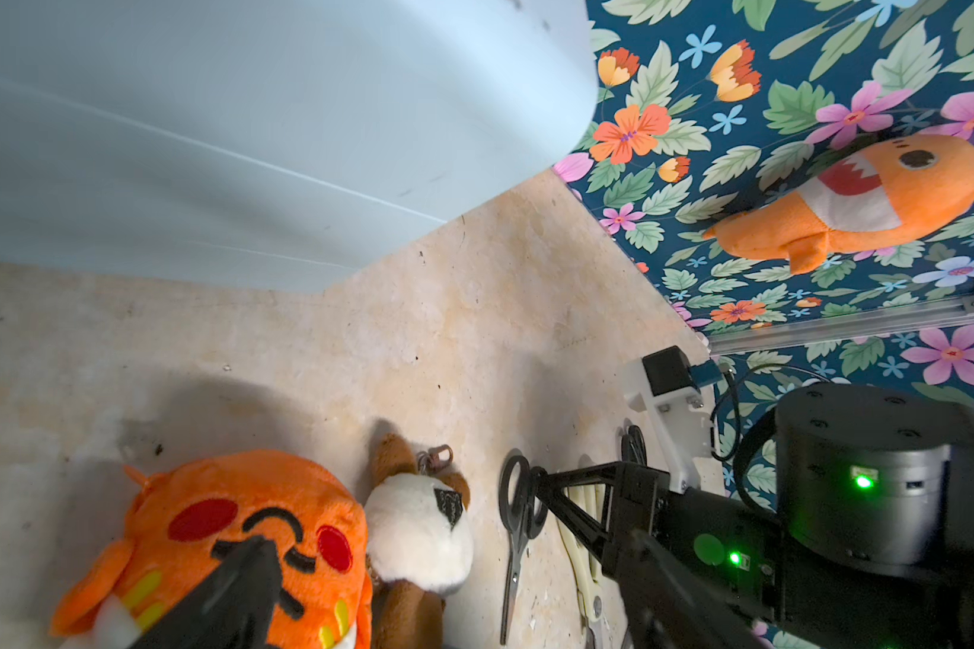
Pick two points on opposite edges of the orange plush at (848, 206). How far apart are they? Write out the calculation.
Physical size ≈ 8.9 cm
Edges: (834, 164), (864, 250)
Apparent size = √((864 − 834)² + (250 − 164)²) = 91 px
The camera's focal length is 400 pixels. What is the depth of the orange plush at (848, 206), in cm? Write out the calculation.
Distance = focal length × physical size ÷ apparent size = 400 × 8.9 ÷ 91 = 39.1 cm
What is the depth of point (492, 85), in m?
0.081
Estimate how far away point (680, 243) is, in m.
0.609
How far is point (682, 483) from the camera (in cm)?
29.0
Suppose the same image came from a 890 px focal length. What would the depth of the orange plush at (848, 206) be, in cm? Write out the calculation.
Distance = focal length × physical size ÷ apparent size = 890 × 8.9 ÷ 91 = 87.0 cm
